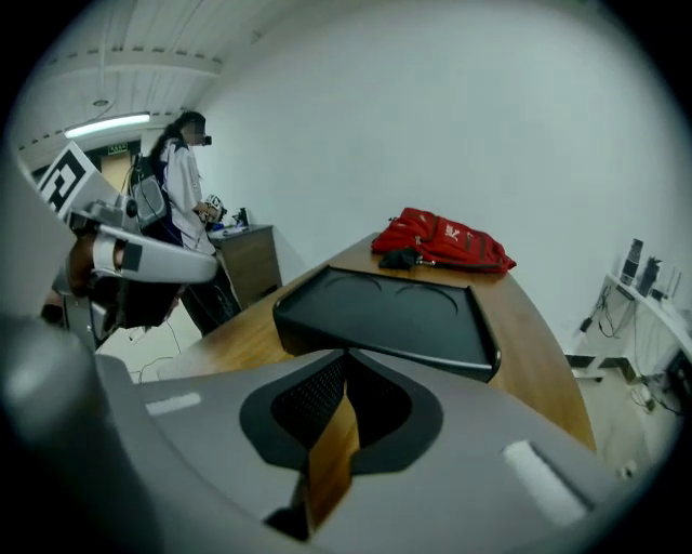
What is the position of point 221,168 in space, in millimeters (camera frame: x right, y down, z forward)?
(-1363, -1151, 1322)

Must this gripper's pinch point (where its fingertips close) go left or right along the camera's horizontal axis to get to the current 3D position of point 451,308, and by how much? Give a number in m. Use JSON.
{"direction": "right", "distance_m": 0.139}

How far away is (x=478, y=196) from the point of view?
0.60 m

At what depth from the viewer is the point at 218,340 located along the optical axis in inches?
8.84

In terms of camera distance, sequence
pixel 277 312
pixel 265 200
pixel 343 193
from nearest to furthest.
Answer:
1. pixel 277 312
2. pixel 343 193
3. pixel 265 200

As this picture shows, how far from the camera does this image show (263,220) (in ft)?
4.32

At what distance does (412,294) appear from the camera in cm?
21.7

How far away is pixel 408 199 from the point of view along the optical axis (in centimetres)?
76.9

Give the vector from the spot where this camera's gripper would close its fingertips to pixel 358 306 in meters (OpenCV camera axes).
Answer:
(0.021, -0.013, 0.093)

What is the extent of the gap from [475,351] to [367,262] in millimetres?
412

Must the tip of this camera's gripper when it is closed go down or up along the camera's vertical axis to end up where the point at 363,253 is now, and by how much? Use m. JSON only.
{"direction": "up", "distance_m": 0.129}

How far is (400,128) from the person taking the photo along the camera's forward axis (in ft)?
2.06

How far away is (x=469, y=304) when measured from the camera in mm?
186

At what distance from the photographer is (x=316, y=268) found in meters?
0.47

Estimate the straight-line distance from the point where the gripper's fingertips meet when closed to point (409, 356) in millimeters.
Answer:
71

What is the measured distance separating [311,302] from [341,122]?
1.04 m

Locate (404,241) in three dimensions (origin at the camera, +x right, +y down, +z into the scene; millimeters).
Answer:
(190, -107, 514)

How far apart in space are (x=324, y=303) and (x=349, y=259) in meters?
0.35

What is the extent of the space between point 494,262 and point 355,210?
745 mm

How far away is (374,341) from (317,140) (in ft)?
3.76

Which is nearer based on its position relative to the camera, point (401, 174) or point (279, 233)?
point (401, 174)

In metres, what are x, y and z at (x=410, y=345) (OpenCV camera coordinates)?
(0.061, 0.068, 0.143)

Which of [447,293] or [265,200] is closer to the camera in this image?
[447,293]

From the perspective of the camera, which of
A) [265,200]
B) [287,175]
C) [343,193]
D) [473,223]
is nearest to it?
[473,223]

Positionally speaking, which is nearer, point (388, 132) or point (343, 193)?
point (388, 132)

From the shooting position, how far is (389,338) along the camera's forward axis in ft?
0.50

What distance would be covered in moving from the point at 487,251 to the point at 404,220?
32.1 cm
